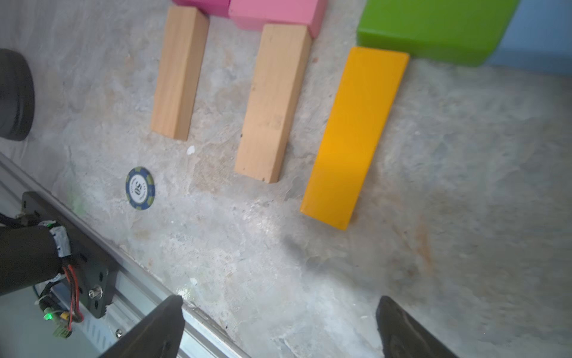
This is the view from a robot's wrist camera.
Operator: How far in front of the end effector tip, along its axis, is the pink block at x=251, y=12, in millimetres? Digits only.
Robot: 101
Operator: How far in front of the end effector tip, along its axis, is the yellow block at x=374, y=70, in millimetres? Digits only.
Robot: 59
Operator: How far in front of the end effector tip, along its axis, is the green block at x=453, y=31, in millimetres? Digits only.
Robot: 51
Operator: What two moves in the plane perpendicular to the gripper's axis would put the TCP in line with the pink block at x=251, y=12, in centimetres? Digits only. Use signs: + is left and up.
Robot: [1.8, 12.5]
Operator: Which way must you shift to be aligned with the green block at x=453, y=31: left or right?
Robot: right
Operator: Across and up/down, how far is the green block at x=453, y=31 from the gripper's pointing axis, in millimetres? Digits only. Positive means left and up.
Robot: [-80, 107]
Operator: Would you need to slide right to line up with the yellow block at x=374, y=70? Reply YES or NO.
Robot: YES.
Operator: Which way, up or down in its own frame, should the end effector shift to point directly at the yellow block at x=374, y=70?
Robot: up
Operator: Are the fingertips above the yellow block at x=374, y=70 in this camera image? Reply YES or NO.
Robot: NO.
